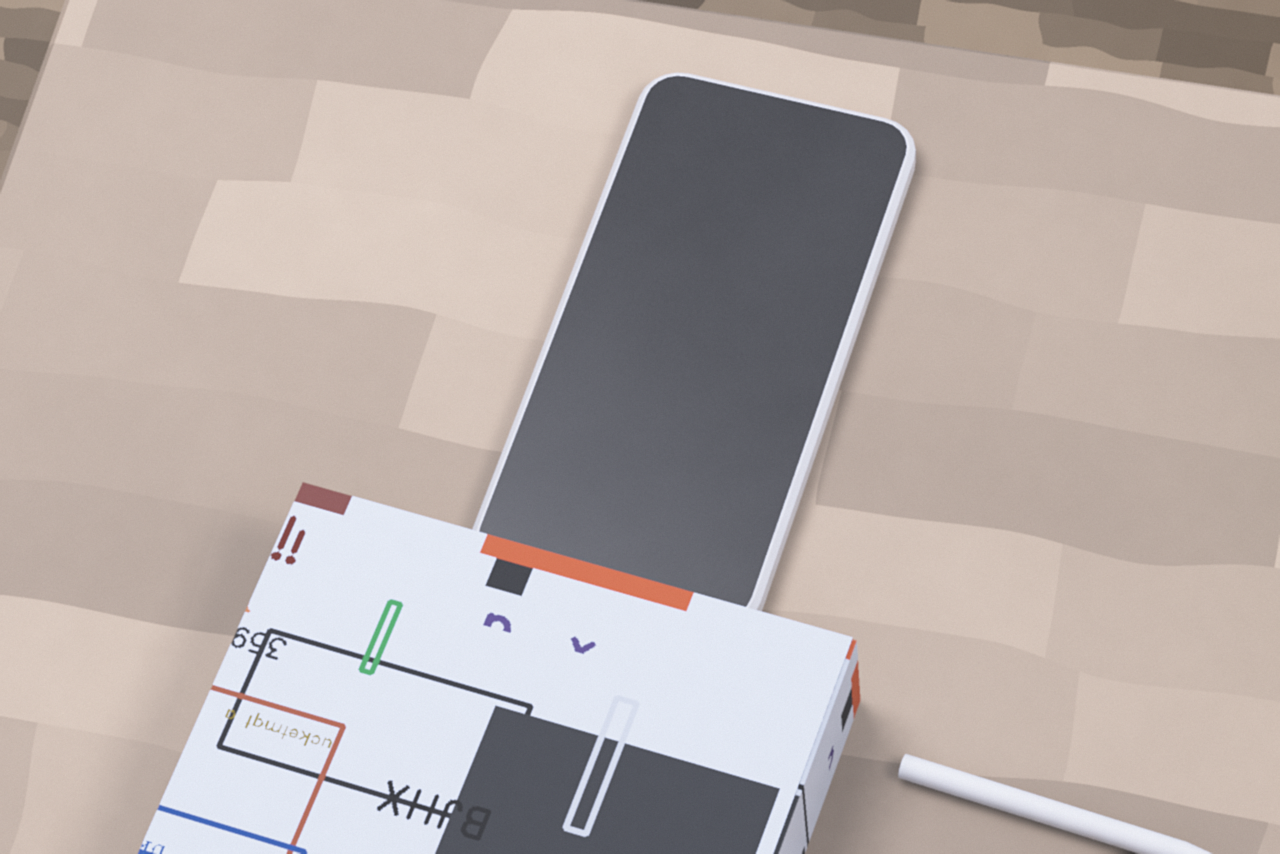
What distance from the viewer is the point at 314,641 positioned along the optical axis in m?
0.973

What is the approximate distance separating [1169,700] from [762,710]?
0.324ft

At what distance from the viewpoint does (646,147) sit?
1.061 m

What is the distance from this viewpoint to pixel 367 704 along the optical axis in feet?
3.163

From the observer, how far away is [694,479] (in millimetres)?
1014

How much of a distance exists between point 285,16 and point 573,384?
0.140m

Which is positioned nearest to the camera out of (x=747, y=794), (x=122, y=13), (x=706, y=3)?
(x=747, y=794)

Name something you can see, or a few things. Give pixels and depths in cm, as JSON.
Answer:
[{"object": "phone", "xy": [702, 337], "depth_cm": 103.3}]

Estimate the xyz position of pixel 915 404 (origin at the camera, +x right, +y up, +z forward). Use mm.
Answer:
(66, 5, 1029)

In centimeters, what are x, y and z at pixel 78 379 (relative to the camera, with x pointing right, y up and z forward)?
(-13.8, 1.2, 104.9)

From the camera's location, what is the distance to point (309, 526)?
3.242 ft

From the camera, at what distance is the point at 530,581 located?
97.7 centimetres

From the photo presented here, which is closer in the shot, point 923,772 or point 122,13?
point 923,772

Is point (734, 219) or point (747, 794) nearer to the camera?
point (747, 794)

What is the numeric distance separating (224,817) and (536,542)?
0.106m

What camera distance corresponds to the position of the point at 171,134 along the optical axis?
1.084 m

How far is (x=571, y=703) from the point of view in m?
0.960
